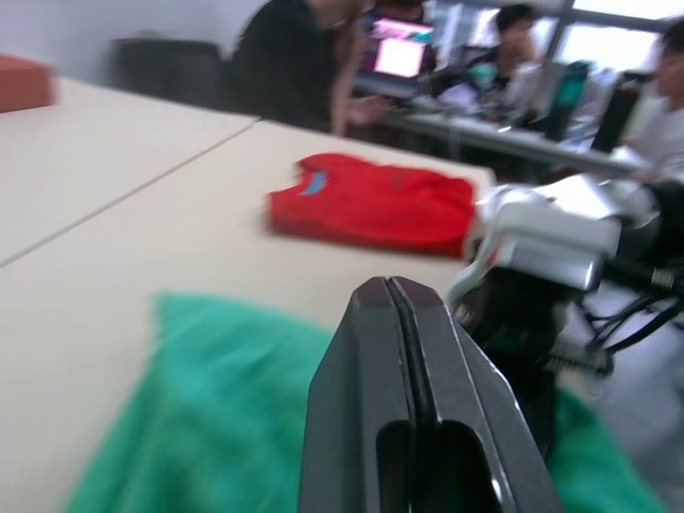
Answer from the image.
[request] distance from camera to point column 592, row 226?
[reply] 16.5 cm
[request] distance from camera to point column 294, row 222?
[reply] 38.0 cm
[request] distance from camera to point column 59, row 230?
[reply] 31.8 cm
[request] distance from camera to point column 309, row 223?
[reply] 38.0 cm
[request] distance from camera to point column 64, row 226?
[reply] 32.5 cm
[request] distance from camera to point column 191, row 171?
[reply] 47.0 cm
